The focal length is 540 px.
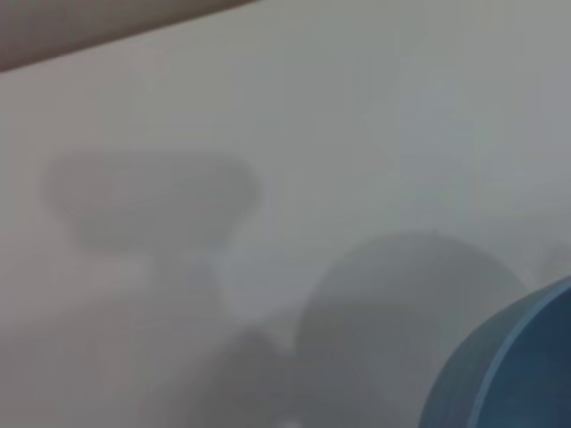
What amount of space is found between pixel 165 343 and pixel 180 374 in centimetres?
1.6

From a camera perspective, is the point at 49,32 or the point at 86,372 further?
the point at 49,32

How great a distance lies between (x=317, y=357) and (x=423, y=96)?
177mm

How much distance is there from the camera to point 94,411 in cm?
24.5

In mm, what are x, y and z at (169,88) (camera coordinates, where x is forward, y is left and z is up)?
(312, 63, 73)

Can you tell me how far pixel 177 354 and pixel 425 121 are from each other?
200mm

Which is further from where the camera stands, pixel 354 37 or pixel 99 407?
pixel 354 37

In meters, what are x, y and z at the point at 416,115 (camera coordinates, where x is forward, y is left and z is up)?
(0.336, -0.084, 0.062)

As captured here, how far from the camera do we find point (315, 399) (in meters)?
0.264

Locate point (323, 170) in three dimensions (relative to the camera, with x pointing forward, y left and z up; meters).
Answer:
(0.310, -0.025, 0.026)

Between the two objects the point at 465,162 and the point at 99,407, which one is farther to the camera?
the point at 465,162

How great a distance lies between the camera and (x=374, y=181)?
314mm

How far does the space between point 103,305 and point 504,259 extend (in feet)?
0.715

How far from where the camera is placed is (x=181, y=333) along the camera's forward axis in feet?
0.867

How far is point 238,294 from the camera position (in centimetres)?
27.6

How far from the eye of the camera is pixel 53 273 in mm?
264

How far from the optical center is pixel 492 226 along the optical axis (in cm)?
31.6

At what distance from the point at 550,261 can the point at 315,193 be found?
0.462 feet

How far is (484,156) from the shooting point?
333 mm

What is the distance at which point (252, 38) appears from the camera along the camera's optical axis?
0.336 metres

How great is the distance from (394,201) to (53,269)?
18.4 centimetres
